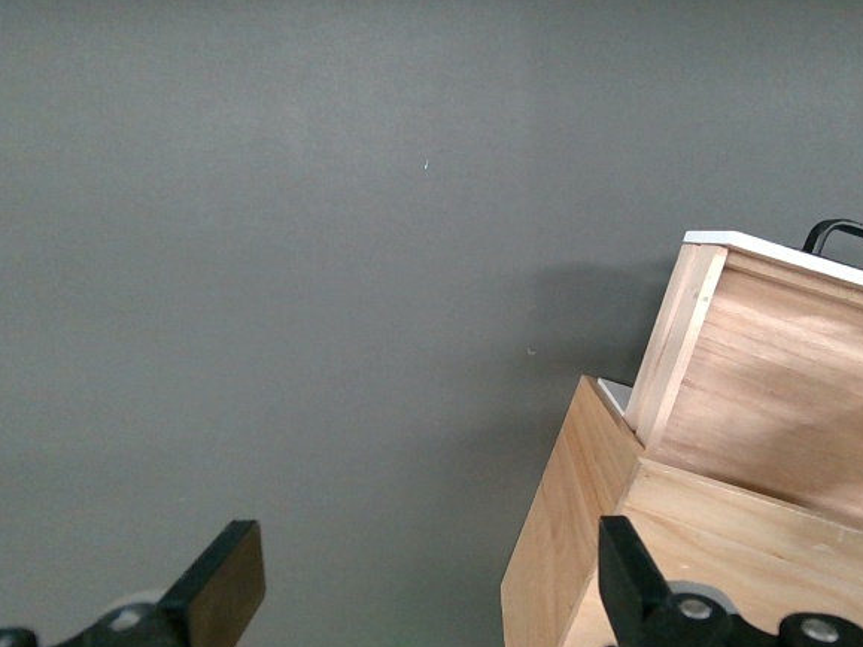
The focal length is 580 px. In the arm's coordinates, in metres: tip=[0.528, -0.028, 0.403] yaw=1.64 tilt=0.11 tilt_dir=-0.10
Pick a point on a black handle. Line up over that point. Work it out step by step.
Black handle: pixel (860, 230)
Going straight down, the gripper lands at: (466, 320)
Gap right in the image ≈ 0.282 m
Gap up in the image ≈ 0.086 m
Image right, in the arm's axes = (cos(yaw), sin(yaw)) = (cos(1.64), sin(1.64)) = (-0.069, 0.998)
Image up, in the arm's axes = (-sin(yaw), cos(yaw)) = (-0.998, -0.069)
Move = gap right * image right + gap up * image up = 0.282 * (-0.069, 0.998) + 0.086 * (-0.998, -0.069) = (-0.105, 0.276) m
Target = tip + move = (0.528, -0.028) + (-0.105, 0.276) = (0.423, 0.248) m
Length of the move = sqrt((-0.105)^2 + 0.276^2) = 0.295 m
Lined up before the move (within 0.02 m)? 0.295 >= 0.02, so no
